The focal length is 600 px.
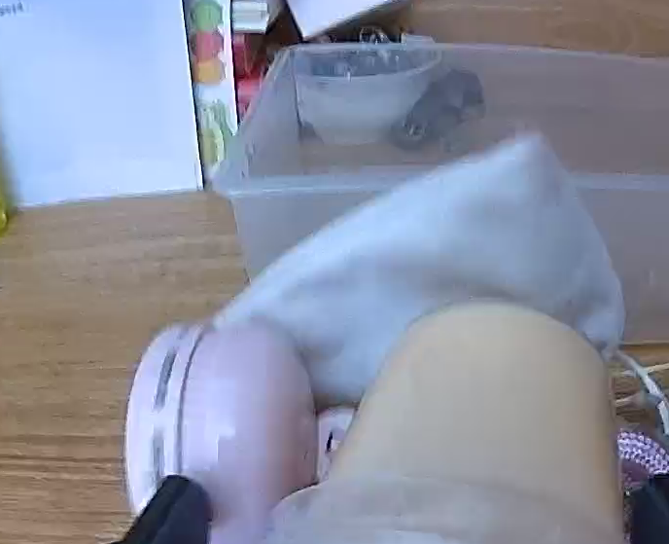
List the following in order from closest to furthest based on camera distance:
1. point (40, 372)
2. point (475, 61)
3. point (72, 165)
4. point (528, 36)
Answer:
point (40, 372), point (475, 61), point (72, 165), point (528, 36)

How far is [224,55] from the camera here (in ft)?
1.000

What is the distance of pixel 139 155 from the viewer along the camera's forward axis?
0.322 metres

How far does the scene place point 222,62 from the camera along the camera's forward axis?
1.005 ft

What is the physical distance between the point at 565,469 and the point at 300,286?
86 millimetres

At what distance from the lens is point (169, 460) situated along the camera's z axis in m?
0.121

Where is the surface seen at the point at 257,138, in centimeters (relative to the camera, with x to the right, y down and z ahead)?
(-2.9, -4.9, 21.8)

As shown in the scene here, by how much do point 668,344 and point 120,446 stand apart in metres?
0.208

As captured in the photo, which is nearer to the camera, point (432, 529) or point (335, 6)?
point (432, 529)

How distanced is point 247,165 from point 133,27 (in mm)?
148

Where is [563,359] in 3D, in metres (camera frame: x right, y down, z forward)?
(0.044, 0.016, 0.107)

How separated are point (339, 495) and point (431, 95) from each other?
0.887ft

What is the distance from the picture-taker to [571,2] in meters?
0.381

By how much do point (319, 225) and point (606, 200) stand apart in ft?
0.291

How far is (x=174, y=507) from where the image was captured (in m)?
0.100

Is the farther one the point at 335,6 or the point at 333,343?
the point at 335,6

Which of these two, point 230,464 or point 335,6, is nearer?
point 230,464

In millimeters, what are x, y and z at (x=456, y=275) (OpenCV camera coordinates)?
(29, 1, 143)

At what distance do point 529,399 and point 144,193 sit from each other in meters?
0.286

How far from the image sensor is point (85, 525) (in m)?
0.162

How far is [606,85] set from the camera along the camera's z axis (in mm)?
295

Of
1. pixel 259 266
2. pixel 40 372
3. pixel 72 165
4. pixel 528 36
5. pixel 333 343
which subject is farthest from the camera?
pixel 528 36

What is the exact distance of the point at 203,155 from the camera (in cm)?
33.2
